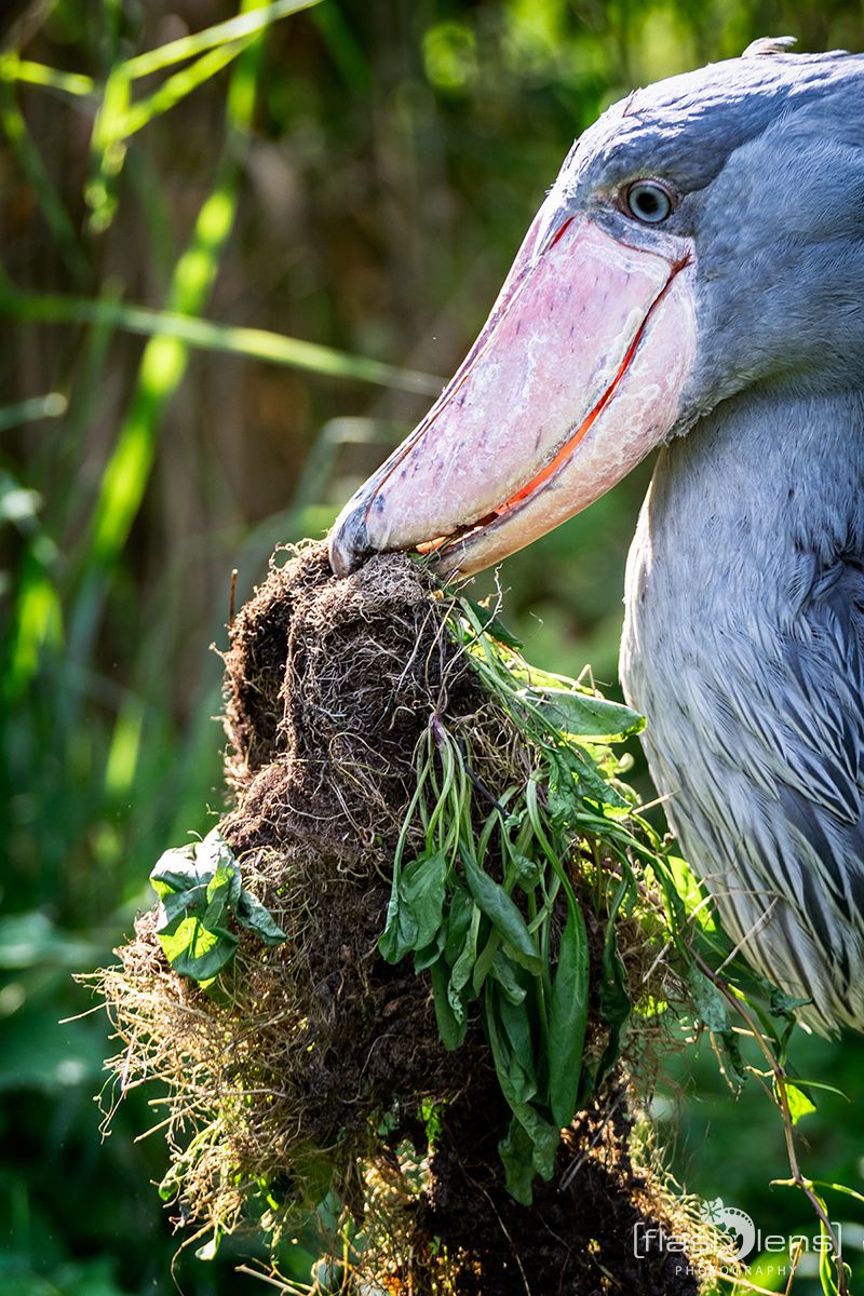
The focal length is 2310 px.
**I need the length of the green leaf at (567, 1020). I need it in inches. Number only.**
3.7

